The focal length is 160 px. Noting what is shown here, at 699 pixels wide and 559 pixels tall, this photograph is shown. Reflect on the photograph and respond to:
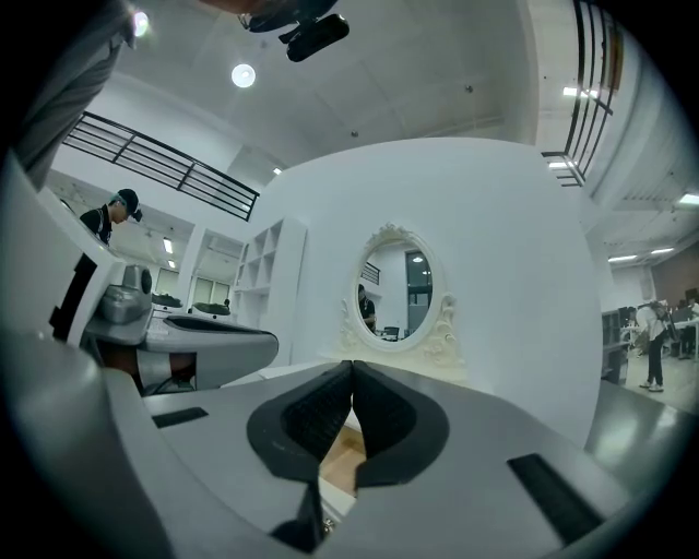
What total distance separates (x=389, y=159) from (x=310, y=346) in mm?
1516

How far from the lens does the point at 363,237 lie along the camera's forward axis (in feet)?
3.490

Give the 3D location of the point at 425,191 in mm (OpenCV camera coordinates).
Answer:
(436, -538, 877)

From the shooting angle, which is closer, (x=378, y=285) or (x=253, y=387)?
(x=253, y=387)

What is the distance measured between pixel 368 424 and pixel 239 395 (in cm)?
7.5

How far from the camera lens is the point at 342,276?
43.02 inches

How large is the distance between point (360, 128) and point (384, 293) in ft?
13.675

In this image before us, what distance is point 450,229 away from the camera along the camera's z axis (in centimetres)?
75.5

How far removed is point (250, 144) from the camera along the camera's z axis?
2.707 metres

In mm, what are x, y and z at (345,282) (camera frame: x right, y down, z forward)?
(-43, 5, 1062)

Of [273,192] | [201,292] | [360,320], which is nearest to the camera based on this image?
[360,320]

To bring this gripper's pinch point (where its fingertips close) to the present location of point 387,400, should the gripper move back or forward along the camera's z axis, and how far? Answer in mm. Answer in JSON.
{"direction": "back", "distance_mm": 34}

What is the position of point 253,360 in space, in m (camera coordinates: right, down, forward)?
(-0.071, 0.058, 0.104)

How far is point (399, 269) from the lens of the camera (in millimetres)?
903

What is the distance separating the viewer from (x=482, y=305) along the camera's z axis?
0.609 meters

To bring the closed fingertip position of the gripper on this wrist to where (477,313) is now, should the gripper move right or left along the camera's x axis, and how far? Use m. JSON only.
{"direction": "right", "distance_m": 0.548}

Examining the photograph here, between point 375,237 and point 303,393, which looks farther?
point 375,237

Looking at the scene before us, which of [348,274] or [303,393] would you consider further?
[348,274]

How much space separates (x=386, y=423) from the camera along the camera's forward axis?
0.071 m

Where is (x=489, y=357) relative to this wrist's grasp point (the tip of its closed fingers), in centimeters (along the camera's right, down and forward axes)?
(57.5, 26.2, 42.9)

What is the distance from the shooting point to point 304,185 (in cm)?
174.8

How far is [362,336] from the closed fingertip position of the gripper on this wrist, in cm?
81.8

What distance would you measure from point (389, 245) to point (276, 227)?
1.032 m

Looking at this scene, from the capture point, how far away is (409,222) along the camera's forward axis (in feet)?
2.944

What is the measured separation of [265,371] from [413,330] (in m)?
0.748

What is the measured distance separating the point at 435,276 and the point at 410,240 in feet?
0.798

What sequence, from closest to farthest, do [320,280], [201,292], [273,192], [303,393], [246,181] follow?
[303,393]
[320,280]
[273,192]
[246,181]
[201,292]
